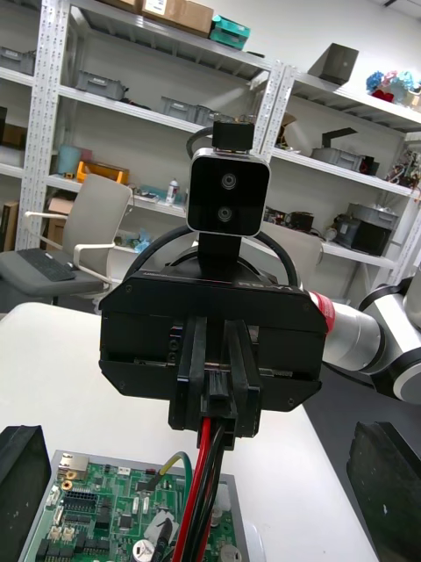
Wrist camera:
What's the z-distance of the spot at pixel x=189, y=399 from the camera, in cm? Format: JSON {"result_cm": 11.5}
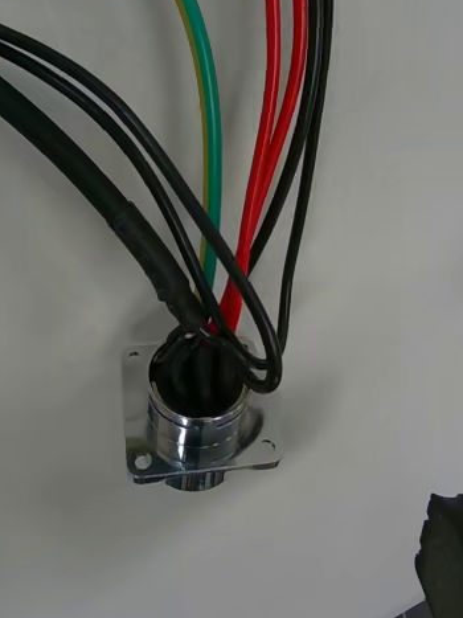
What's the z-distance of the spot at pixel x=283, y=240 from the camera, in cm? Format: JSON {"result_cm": 12.3}
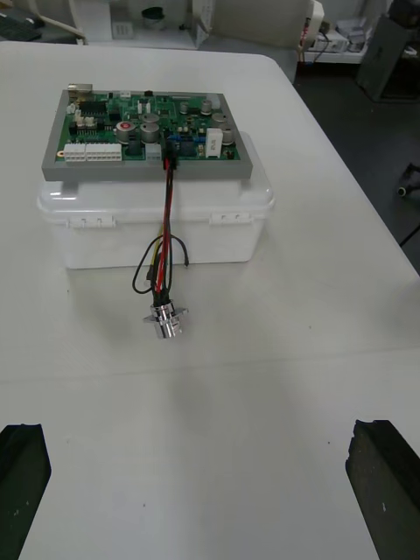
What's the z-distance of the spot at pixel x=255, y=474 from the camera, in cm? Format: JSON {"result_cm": 30.1}
